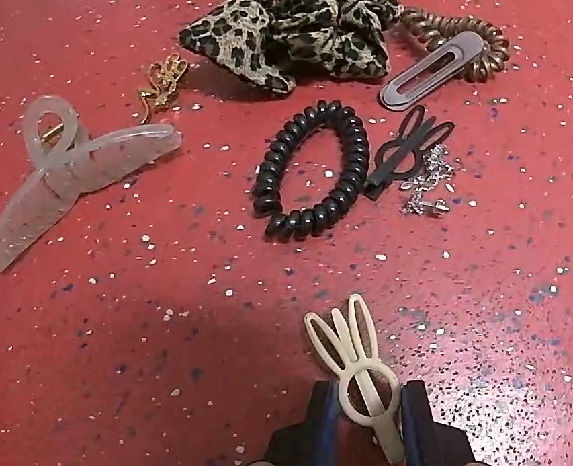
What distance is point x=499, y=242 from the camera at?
Approximately 14.8 centimetres.
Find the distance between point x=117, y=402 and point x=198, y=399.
Approximately 3.4 centimetres.
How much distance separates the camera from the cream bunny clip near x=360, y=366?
Approximately 12.3 centimetres.
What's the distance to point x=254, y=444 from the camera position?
Approximately 12.8 centimetres.
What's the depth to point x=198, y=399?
Approximately 13.7 centimetres.
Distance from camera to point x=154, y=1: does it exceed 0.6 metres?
No.
